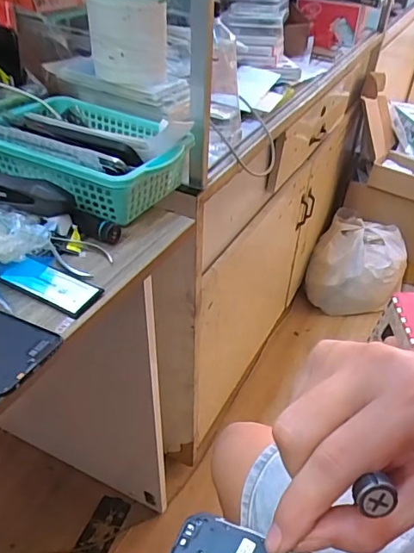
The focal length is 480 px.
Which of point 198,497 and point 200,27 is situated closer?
point 200,27

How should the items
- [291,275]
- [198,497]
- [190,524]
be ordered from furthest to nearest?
[291,275]
[198,497]
[190,524]

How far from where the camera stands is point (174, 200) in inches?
27.17

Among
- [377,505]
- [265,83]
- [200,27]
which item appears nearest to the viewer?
[377,505]

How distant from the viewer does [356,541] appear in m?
0.197

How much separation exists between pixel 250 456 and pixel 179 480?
0.596m

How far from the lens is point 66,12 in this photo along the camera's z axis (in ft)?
2.484

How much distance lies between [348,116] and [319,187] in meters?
0.280

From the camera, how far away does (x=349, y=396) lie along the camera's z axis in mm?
205

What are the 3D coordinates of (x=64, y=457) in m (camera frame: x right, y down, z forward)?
(-0.332, 0.426, 1.121)

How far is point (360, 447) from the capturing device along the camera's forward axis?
0.193 metres

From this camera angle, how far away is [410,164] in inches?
66.70

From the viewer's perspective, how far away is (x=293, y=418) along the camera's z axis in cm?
20.7

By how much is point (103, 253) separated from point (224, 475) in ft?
0.983

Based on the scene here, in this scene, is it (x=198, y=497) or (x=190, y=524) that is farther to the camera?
(x=198, y=497)

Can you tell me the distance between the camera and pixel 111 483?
107.5 centimetres

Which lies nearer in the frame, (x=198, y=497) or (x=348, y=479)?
(x=348, y=479)

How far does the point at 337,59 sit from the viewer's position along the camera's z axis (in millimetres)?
1250

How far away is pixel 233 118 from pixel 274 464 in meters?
0.535

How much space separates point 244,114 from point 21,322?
1.965ft

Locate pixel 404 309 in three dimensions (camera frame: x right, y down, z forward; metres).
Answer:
(0.539, 0.090, 1.269)

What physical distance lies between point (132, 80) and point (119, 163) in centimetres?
16.5

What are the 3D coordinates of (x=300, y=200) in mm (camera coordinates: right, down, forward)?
(242, -192, 1242)
